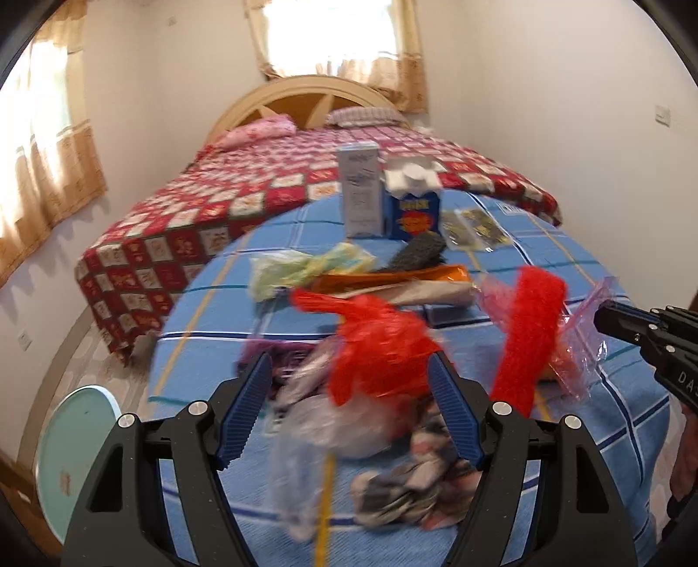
Q1. quick q: the blue carton at (x=412, y=209) under 260 mm from the cam?
A1. No

Q2. quick q: the orange wrapper at (x=392, y=277) under 500 mm from the cam?
A2. Yes

Q3. quick q: the green wrapper at (x=305, y=266) under 200 mm from the cam?
A3. No

Q4. quick q: the white box at (x=359, y=192) under 230 mm from the cam?
A4. No

Q5. quick q: the spot at pixel (x=410, y=390) under 67 mm from the cam?
A5. No

Q6. quick q: the spot at pixel (x=375, y=75) under 1100 mm from the cam?
A6. No

